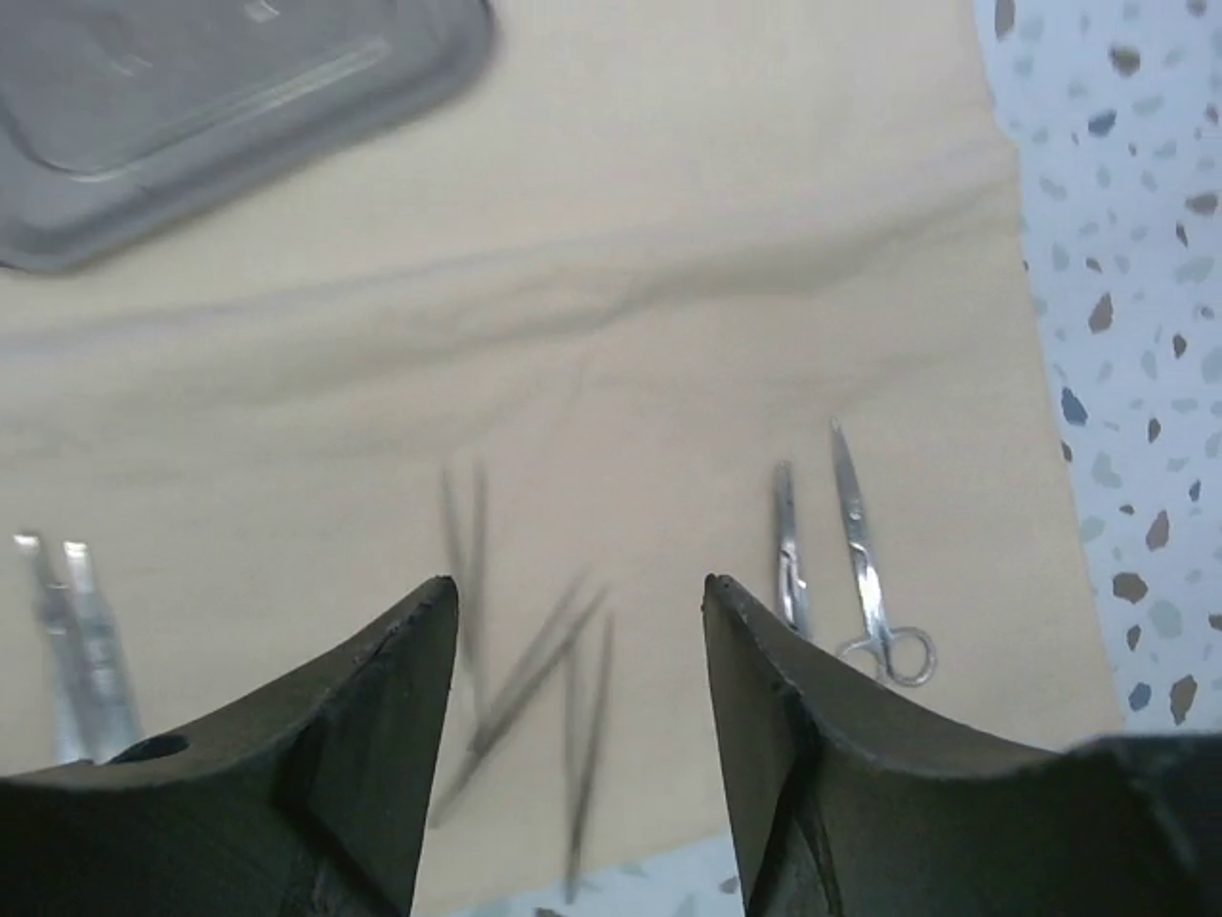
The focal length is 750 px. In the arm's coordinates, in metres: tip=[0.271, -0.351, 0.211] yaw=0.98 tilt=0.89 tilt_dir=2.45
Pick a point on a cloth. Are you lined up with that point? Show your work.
Cloth: pixel (707, 228)
Where the gripper would land if lowered straight down: (546, 535)
Error right in the picture ≈ 0.076 m
Error up in the picture ≈ 0.146 m
Picture right, in the arm's axes = (cos(yaw), sin(yaw)) = (cos(0.98), sin(0.98)) = (0.557, 0.830)
Picture up, in the arm's axes = (-sin(yaw), cos(yaw)) = (-0.830, 0.557)
Move = error right × picture right + error up × picture up = 0.076 × (0.557, 0.830) + 0.146 × (-0.830, 0.557) = (-0.079, 0.144) m
Target = tip + move = (0.271, -0.351) + (-0.079, 0.144) = (0.192, -0.207) m
Distance to move = √((-0.079)² + 0.144²) = 0.164 m
Lined up (within 0.02 m)? 0.164 ≥ 0.02, so no
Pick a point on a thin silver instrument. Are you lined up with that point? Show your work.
Thin silver instrument: pixel (881, 639)
Where the gripper would land if lowered straight down: (546, 535)
Error right in the picture ≈ 0.164 m
Error up in the picture ≈ -0.053 m
Picture right, in the arm's axes = (cos(yaw), sin(yaw)) = (cos(0.98), sin(0.98)) = (0.557, 0.830)
Picture up, in the arm's axes = (-sin(yaw), cos(yaw)) = (-0.830, 0.557)
Move = error right × picture right + error up × picture up = 0.164 × (0.557, 0.830) + (-0.053) × (-0.830, 0.557) = (0.135, 0.107) m
Target = tip + move = (0.271, -0.351) + (0.135, 0.107) = (0.406, -0.244) m
Distance to move = √(0.135² + 0.107²) = 0.172 m
Lined up (within 0.02 m)? 0.172 ≥ 0.02, so no
